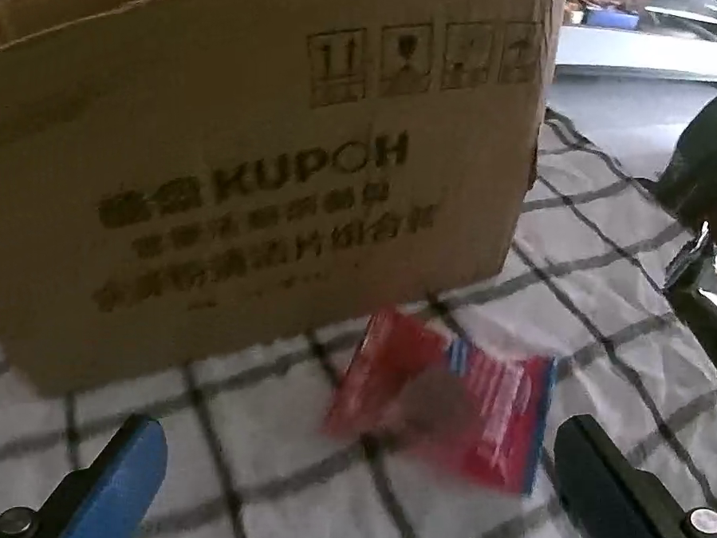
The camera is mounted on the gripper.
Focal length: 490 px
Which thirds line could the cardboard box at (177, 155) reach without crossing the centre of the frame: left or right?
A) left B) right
A
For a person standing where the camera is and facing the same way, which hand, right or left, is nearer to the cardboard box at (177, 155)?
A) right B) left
B
